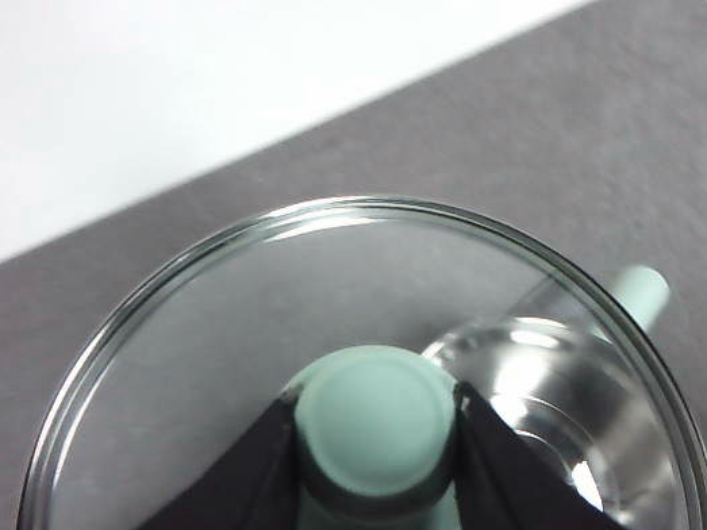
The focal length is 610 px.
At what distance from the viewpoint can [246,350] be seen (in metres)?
0.17

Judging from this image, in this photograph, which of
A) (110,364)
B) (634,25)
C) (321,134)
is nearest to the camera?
(110,364)

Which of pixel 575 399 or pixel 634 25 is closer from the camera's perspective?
pixel 575 399

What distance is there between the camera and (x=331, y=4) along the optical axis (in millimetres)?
557

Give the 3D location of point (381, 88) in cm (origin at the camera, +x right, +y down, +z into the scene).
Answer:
(3.1, -19.4, 67.4)

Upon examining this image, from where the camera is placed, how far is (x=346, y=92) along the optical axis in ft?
2.13

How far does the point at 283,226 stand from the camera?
17.7 centimetres

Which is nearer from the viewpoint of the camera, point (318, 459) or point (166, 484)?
point (318, 459)

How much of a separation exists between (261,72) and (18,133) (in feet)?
0.68

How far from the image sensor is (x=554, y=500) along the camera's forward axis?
0.08 m

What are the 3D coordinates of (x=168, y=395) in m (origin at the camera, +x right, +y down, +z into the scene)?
(-0.049, 0.034, 0.164)

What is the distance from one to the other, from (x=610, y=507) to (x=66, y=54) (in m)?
0.46

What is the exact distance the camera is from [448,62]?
706mm

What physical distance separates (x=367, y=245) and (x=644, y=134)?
0.56 metres

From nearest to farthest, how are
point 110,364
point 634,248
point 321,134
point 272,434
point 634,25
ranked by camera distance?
point 272,434, point 110,364, point 634,248, point 321,134, point 634,25

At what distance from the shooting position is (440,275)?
0.18 m

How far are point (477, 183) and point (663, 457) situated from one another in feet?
1.55

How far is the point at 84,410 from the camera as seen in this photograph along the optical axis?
154mm

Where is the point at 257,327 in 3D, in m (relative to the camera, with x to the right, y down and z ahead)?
(-0.027, 0.018, 0.174)

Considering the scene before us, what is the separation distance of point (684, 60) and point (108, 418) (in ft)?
2.50

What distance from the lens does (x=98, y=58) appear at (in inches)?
18.59

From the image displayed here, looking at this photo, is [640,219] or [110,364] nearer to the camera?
[110,364]

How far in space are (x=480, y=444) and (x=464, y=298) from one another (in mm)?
83
